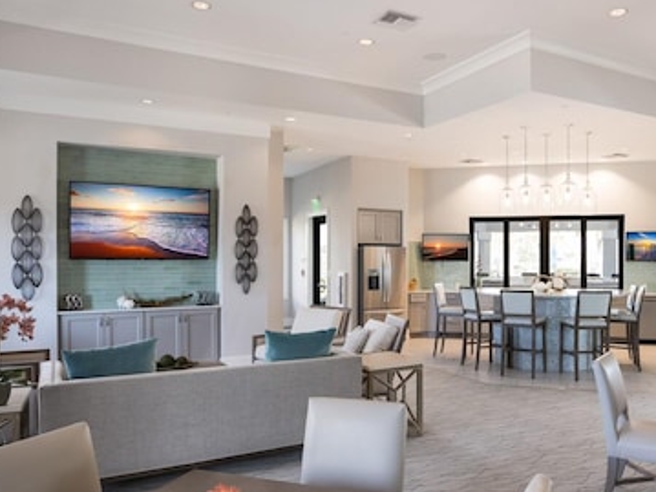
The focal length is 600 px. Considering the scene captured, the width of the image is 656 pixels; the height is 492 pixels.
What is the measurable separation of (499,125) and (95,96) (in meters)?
4.89

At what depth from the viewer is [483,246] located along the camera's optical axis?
469 inches

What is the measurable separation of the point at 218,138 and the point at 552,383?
5558 mm

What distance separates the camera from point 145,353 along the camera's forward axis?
4195 millimetres

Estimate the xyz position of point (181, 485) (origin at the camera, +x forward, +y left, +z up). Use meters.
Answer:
(2.23, 0.52, -0.87)

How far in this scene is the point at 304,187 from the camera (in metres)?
13.2

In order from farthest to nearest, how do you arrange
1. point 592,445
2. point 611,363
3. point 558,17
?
1. point 558,17
2. point 592,445
3. point 611,363

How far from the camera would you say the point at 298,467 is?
4447 millimetres

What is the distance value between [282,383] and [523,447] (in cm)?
209

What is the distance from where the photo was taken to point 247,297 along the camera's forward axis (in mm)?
8572

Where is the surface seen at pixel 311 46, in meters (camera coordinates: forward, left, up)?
(6.63, 0.16, 2.19)

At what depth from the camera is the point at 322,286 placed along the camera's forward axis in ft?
41.8

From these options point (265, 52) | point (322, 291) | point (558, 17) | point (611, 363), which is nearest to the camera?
point (611, 363)

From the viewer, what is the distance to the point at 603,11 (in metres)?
5.42

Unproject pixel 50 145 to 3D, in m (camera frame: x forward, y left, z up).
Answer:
(7.74, 3.35, 1.22)

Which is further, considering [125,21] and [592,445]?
[125,21]

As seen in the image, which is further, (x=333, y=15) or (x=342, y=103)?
(x=342, y=103)

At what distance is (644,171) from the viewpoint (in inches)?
420

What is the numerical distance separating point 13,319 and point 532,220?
9.75m

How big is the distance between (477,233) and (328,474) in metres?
10.0

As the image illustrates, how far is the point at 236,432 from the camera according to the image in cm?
422

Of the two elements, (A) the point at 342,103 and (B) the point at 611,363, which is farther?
(A) the point at 342,103

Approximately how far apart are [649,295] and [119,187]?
8.94 metres
